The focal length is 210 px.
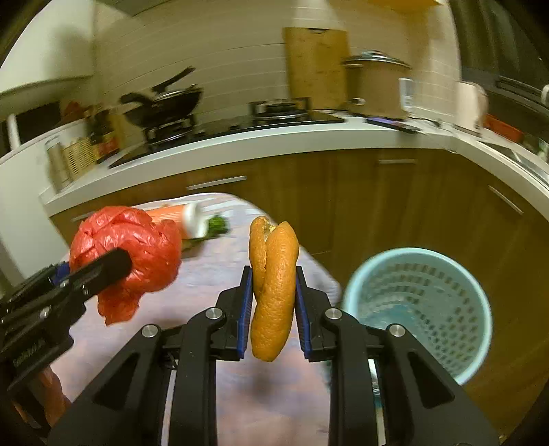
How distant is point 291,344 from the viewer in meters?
0.188

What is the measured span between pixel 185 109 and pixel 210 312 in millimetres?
728

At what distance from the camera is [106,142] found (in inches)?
27.65

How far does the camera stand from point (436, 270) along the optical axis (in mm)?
311

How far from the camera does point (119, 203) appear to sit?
48.0 centimetres

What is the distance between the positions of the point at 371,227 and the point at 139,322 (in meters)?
0.661

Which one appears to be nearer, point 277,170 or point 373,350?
point 373,350

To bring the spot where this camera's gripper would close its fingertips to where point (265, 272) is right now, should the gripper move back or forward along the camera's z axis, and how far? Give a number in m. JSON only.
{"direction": "back", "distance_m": 0.027}

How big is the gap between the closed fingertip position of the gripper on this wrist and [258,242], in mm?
31

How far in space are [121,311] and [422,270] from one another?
17.94 inches

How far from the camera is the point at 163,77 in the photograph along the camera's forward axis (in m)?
0.731

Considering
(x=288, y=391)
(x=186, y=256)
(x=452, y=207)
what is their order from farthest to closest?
(x=452, y=207) → (x=186, y=256) → (x=288, y=391)

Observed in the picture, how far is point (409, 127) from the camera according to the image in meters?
0.436

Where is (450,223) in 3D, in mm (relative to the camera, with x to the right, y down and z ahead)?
(632, 2, 561)

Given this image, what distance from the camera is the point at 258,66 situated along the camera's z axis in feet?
2.551

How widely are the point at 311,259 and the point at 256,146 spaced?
283 millimetres

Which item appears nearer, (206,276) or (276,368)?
(276,368)

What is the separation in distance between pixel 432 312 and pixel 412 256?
0.156 meters

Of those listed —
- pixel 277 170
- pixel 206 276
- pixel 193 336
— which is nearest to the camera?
pixel 193 336

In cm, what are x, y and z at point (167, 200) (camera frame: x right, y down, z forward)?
(-25.1, -5.4, 45.4)

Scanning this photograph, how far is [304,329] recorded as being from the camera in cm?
7.3

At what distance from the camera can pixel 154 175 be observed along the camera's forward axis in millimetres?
448

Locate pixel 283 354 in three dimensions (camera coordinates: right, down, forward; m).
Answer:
(0.010, 0.130, 0.179)

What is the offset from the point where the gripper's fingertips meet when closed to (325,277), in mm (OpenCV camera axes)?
(76, 45, 175)

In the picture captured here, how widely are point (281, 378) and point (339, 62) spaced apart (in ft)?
3.704

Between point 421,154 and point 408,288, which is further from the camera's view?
point 421,154

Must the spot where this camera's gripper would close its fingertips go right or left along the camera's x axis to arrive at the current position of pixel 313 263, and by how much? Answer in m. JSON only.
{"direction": "right", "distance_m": 0.054}
